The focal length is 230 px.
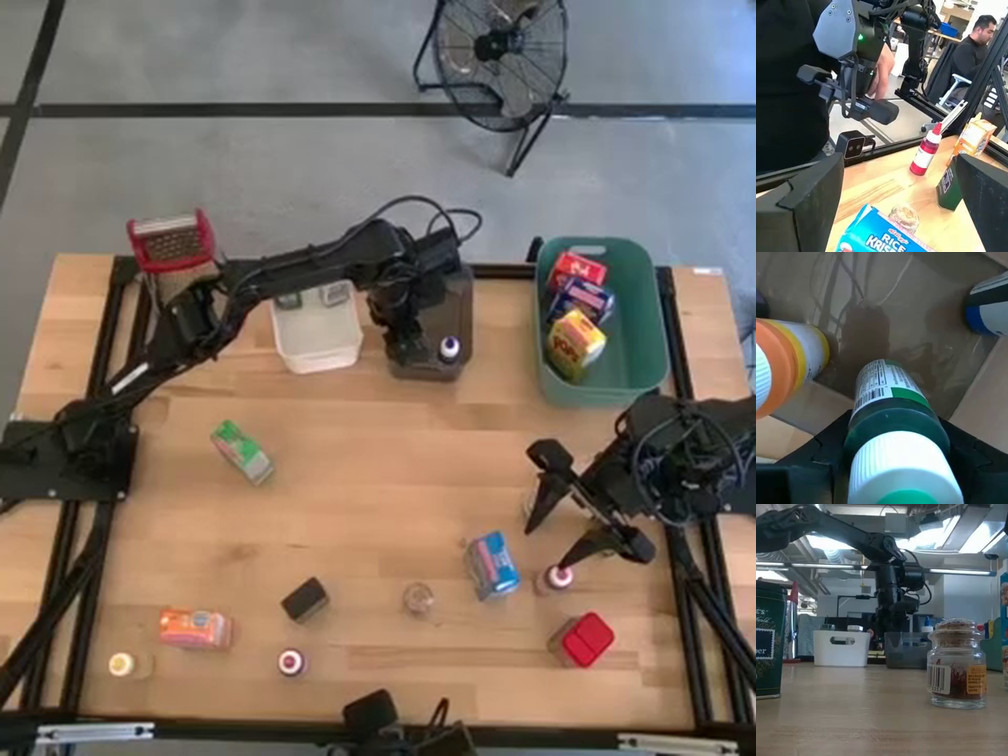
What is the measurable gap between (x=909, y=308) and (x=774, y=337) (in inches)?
3.87

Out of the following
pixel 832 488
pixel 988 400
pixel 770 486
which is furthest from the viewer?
pixel 988 400

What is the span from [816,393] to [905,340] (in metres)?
0.071

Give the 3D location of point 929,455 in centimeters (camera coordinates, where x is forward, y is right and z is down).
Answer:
(5.4, 1.1, 1.8)

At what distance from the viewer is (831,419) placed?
0.160 metres

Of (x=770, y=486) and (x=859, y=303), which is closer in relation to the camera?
(x=770, y=486)

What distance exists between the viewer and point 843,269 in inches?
5.54

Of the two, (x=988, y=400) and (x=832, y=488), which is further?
(x=988, y=400)

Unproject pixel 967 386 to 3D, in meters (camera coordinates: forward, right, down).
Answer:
(0.163, 0.060, 0.006)

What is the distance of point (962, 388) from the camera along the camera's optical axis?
16.3 cm

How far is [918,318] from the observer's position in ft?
0.495

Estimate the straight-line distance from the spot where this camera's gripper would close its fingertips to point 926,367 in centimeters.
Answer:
6.2

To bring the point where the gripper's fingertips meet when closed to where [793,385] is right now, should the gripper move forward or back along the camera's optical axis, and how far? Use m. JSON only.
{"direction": "back", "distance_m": 0.029}

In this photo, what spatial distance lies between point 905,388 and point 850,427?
2.7cm

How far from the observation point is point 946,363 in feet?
0.519

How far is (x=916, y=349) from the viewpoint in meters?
0.155

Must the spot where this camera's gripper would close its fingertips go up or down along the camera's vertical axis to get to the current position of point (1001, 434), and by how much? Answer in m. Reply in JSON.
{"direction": "down", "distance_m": 0.022}

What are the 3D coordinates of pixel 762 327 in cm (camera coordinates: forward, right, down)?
(7.1, -3.9, -1.7)

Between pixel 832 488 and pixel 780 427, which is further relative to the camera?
pixel 780 427

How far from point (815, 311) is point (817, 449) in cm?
10.4

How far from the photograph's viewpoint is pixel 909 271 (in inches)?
5.69

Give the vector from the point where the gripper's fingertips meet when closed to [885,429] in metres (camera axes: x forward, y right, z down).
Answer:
(-0.044, -0.001, -0.005)

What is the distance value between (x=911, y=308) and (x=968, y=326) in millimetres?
40

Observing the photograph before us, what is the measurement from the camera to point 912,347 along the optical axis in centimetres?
15.4

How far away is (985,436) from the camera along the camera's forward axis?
0.172m

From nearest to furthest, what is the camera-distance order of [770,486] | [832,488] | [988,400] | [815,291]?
1. [770,486]
2. [832,488]
3. [815,291]
4. [988,400]

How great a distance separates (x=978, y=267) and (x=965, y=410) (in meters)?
0.095
